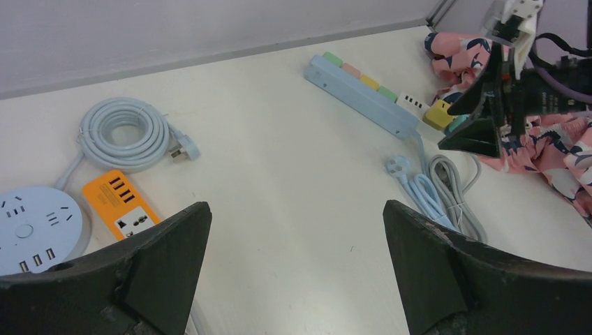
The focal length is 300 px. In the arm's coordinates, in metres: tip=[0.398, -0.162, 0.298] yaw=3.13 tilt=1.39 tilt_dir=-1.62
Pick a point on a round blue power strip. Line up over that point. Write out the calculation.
Round blue power strip: at (31, 227)
Where the gripper would land: (248, 285)
Gap right in the image ≈ -0.244 m
Gap up in the image ≈ 0.047 m
Image right, in the arm's axes = (cos(yaw), sin(yaw)) = (cos(3.13), sin(3.13)) = (-1.000, 0.012)
Image up, in the arm's axes = (-sin(yaw), cos(yaw)) = (-0.012, -1.000)
Move = gap right * image right + gap up * image up = -0.244 * (-1.000, 0.012) + 0.047 * (-0.012, -1.000) = (0.243, -0.050) m
Goal = tip + move = (0.398, -0.162) + (0.243, -0.050) = (0.641, -0.212) m
Length of the move = sqrt(0.243^2 + (-0.050)^2) = 0.248 m
Lined up to begin with (within 0.02 m)? 0.248 >= 0.02, so no
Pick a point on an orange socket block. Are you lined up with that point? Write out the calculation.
Orange socket block: at (125, 206)
Where the gripper would land: (248, 285)
Gap right in the image ≈ -0.158 m
Gap up in the image ≈ 0.080 m
Image right, in the arm's axes = (cos(yaw), sin(yaw)) = (cos(3.13), sin(3.13)) = (-1.000, 0.012)
Image up, in the arm's axes = (-sin(yaw), cos(yaw)) = (-0.012, -1.000)
Move = gap right * image right + gap up * image up = -0.158 * (-1.000, 0.012) + 0.080 * (-0.012, -1.000) = (0.157, -0.082) m
Goal = tip + move = (0.398, -0.162) + (0.157, -0.082) = (0.555, -0.244) m
Length of the move = sqrt(0.157^2 + (-0.082)^2) = 0.177 m
Lined up (within 0.02 m)? 0.177 >= 0.02, so no
